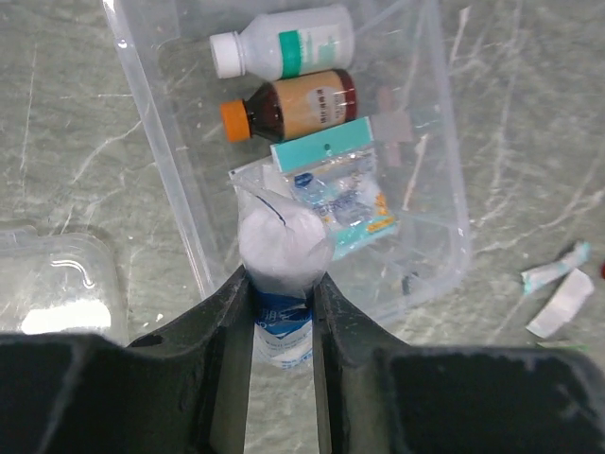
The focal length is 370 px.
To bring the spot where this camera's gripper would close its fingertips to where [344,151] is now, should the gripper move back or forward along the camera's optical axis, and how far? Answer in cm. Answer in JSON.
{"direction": "forward", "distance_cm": 13.6}

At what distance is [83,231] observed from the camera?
28.6cm

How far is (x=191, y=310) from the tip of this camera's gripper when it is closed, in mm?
62

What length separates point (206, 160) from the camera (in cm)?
29.9

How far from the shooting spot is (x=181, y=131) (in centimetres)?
29.0

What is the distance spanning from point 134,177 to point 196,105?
0.07 m

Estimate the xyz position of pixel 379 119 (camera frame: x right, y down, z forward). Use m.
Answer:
(0.063, -0.088, 0.297)

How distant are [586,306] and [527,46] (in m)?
0.31

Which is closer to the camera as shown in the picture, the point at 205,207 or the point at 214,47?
the point at 214,47

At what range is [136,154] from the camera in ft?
0.94

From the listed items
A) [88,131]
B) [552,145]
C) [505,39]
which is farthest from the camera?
[552,145]

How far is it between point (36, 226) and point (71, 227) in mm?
24

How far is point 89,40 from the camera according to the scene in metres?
0.26

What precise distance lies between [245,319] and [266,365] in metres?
0.26

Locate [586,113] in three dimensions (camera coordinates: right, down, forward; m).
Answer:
(0.301, -0.122, 0.386)

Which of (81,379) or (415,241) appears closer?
(81,379)

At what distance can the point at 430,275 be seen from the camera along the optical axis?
291 mm

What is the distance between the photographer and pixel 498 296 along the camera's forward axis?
40.1cm

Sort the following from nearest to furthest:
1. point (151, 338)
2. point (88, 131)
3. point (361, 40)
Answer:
1. point (151, 338)
2. point (88, 131)
3. point (361, 40)

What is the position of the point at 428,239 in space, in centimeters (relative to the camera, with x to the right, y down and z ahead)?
(10.2, 0.8, 29.7)

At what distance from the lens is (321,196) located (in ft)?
0.92

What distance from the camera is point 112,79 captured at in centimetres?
27.2

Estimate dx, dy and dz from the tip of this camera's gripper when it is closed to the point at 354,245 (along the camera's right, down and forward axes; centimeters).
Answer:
(4.0, -0.7, 13.6)

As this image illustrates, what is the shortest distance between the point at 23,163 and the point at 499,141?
0.41m

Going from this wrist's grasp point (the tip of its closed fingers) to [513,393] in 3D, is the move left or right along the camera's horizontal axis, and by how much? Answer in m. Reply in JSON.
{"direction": "right", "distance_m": 0.017}

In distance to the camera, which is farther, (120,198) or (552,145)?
(552,145)

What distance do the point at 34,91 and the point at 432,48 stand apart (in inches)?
12.67
